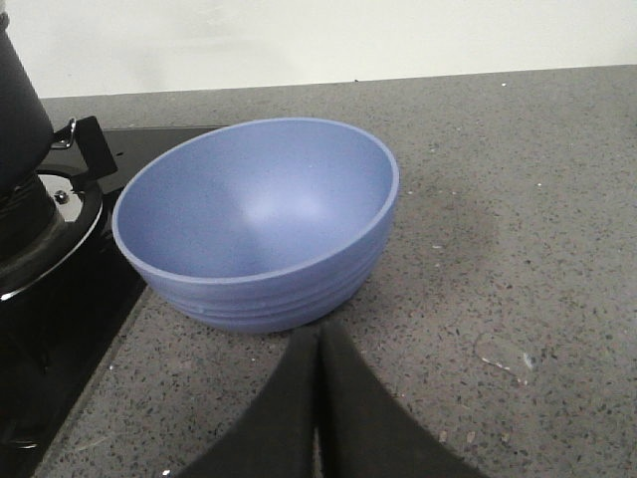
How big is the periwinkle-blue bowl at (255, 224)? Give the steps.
Physical size: about 13.5 cm
Edges: (112, 225), (390, 225)
Size in the image = 390 - 112 = 278 px
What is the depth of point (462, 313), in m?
0.266
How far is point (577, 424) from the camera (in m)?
0.211
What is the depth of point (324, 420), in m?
0.093
